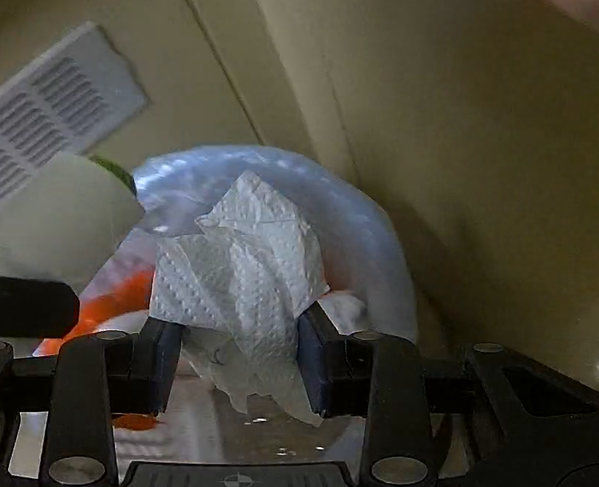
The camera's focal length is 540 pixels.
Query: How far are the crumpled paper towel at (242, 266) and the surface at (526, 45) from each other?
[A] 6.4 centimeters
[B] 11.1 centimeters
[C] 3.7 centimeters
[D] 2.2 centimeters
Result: B
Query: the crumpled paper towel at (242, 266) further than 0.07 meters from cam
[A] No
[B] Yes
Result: B
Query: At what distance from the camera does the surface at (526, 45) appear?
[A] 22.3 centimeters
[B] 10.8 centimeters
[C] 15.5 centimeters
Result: C
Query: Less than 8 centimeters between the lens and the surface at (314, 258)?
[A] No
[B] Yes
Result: A
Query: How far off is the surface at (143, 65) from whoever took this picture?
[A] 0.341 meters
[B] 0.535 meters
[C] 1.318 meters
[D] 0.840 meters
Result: A
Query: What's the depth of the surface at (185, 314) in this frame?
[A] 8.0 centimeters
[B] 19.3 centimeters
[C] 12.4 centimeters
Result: C
